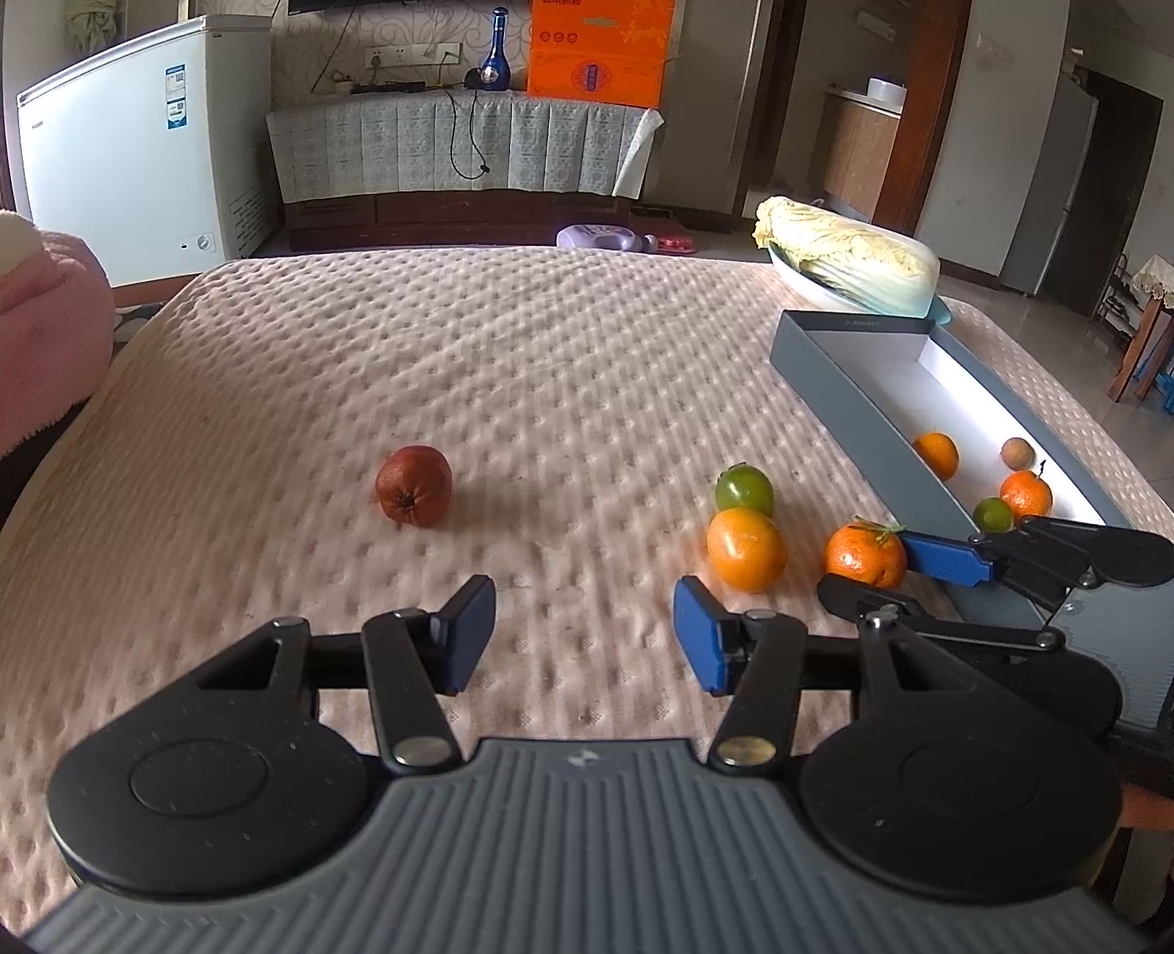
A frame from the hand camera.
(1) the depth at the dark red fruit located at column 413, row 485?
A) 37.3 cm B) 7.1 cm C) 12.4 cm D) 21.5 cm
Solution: D
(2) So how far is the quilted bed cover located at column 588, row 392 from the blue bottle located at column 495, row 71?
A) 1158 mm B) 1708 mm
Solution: B
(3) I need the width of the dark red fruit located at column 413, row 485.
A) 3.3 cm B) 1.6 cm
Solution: A
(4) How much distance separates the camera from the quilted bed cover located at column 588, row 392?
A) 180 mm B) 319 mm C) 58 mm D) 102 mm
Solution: B
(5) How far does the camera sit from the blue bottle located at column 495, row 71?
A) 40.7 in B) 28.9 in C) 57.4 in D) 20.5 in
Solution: C
